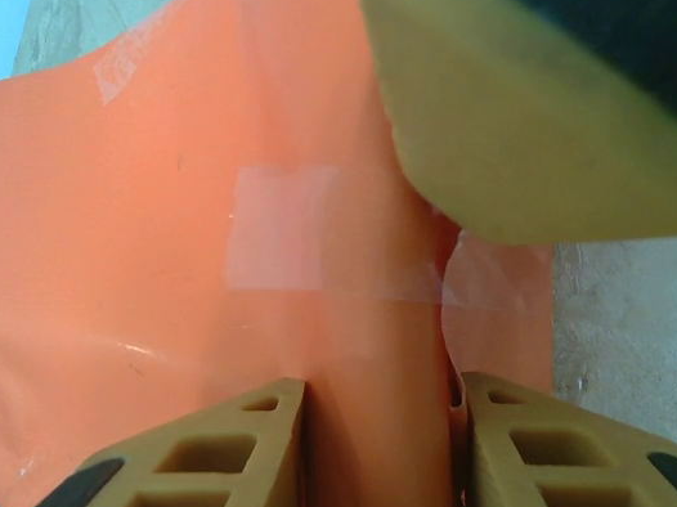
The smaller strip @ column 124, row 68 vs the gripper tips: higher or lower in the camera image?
Higher.
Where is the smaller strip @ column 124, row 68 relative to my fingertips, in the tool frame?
Left by 3.0 inches; up by 1.8 inches; forward by 3.1 inches.
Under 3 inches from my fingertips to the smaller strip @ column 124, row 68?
No.
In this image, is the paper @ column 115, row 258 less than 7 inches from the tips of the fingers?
Yes.
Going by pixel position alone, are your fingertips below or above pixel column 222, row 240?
Below.
